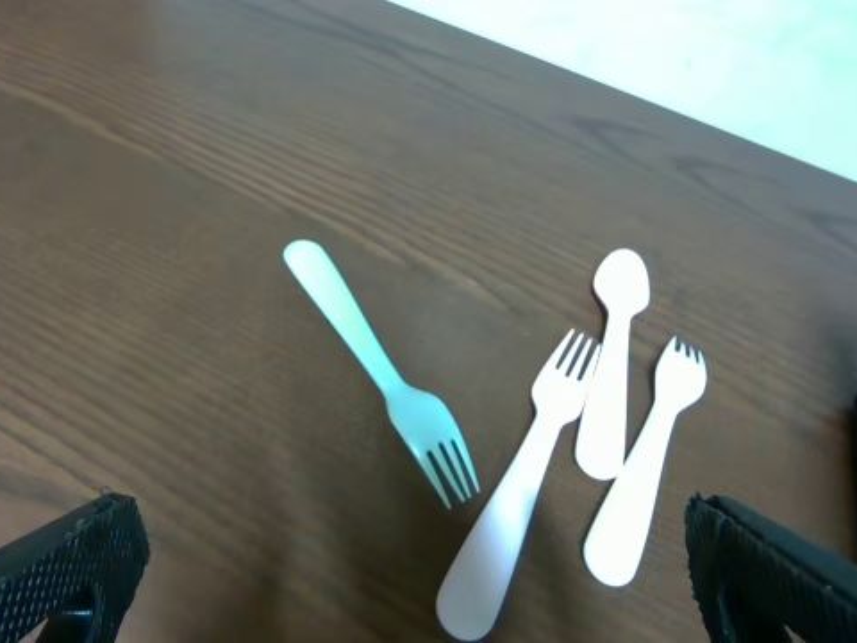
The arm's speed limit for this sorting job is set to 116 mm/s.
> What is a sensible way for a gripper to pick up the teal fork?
Close the fingers gently across the handle, keeping clear of the tines.
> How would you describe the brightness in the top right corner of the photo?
It is very bright and looks washed out.
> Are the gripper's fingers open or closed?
Open
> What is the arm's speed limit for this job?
116 mm/s
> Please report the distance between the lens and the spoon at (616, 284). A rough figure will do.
13 in
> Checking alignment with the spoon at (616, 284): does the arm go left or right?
Right
